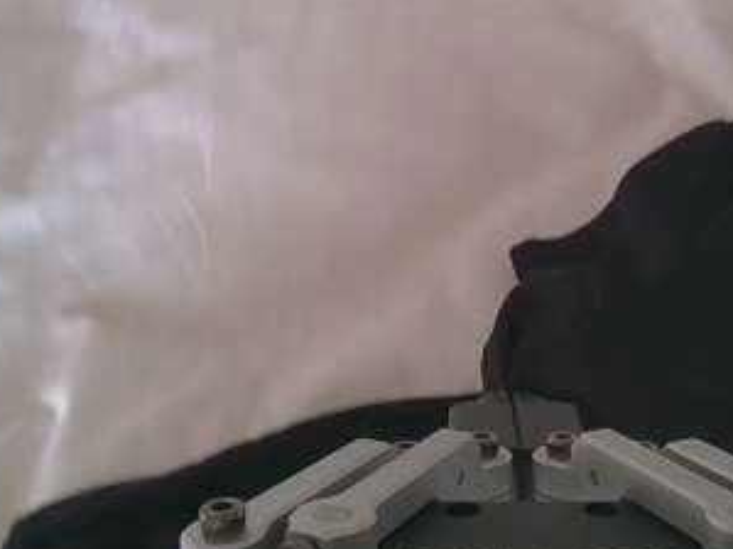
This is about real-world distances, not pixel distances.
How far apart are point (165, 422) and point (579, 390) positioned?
16.7cm

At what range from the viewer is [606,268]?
1.180ft

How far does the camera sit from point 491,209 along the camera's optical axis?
402 millimetres

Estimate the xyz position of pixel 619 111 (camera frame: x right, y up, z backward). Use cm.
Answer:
(11.0, 7.1, -40.6)

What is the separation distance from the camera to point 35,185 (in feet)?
1.58

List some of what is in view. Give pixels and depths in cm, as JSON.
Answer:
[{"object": "black fabric", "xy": [731, 268], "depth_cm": 32.7}]

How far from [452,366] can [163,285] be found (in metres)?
0.14

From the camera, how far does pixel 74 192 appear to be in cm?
47.3

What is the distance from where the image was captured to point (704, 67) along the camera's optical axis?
40.2 cm

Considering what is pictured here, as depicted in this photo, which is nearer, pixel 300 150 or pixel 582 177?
pixel 582 177

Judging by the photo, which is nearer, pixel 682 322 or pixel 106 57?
pixel 682 322

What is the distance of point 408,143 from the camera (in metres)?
0.43

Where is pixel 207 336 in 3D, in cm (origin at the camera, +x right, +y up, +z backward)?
(-6.6, -2.5, -41.4)

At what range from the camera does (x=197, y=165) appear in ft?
1.51

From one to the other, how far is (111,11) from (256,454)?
12.13 inches

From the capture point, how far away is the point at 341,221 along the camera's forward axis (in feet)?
1.39

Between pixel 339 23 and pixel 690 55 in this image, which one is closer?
pixel 690 55

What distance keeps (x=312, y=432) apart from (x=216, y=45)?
24.1 centimetres
